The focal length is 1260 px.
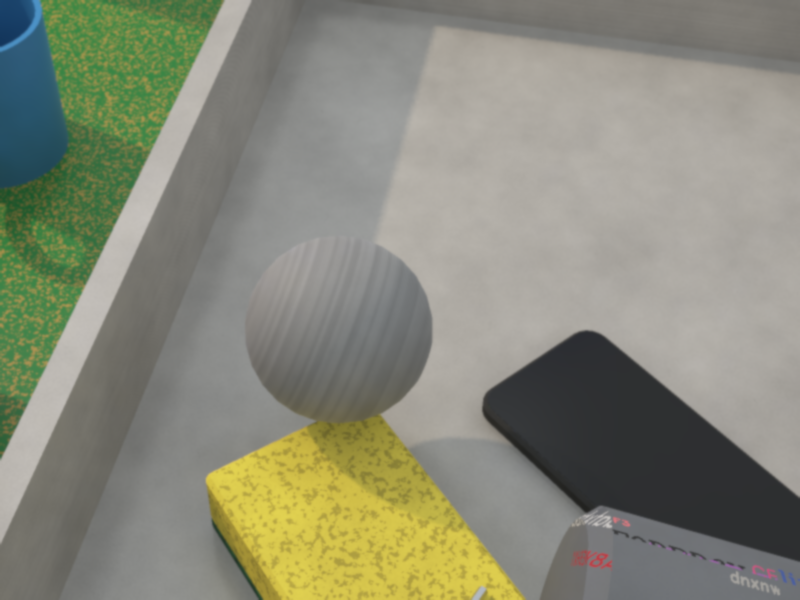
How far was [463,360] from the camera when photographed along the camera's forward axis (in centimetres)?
57.0

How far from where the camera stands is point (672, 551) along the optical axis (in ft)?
1.30

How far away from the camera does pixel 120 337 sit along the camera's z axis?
0.51m

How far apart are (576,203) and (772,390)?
14.2cm

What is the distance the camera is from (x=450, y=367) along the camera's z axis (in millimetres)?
567

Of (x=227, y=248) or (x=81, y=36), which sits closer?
(x=227, y=248)

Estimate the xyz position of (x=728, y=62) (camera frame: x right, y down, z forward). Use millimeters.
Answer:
(189, -137, 727)

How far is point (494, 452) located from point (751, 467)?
10.7cm

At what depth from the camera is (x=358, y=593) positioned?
45.1 centimetres

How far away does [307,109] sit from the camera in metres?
0.69

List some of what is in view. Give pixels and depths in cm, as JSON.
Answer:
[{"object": "ball", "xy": [338, 329], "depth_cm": 45.4}]

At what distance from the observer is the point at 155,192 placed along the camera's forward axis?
1.749 feet

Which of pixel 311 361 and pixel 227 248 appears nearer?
pixel 311 361

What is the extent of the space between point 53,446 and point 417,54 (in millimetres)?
359

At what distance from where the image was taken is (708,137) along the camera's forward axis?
68.1 centimetres

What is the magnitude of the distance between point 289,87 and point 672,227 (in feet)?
0.73

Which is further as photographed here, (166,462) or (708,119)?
(708,119)

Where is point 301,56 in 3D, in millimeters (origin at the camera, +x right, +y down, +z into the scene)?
(-56, -138, 718)
